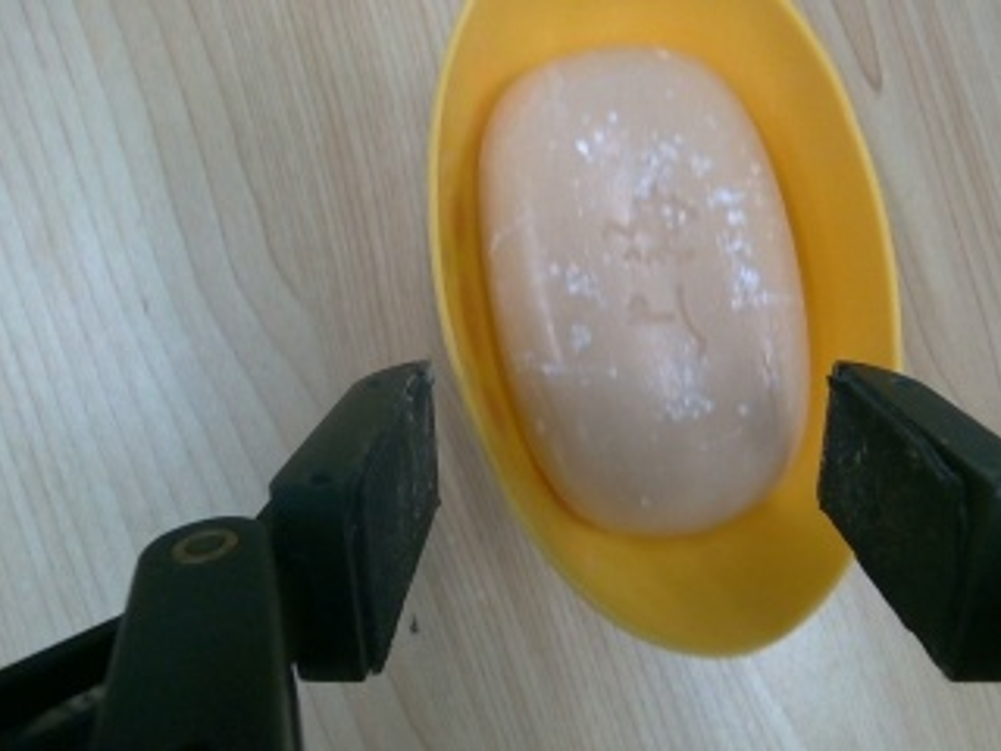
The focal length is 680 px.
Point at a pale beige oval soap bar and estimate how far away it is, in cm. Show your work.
Position in the image: (636, 233)
Edges: (495, 321), (792, 261)
Size in pixels = √((792 - 495)² + (321 - 261)²) = 303 px
Real size ≈ 5.6 cm
Distance = focal length · real size / size in pixels = 680 · 5.6 / 303 = 12.6 cm
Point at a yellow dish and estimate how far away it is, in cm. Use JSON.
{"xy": [714, 589], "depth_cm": 11.9}
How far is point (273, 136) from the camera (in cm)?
16.4
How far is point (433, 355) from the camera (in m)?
0.164
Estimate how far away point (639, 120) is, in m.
0.123
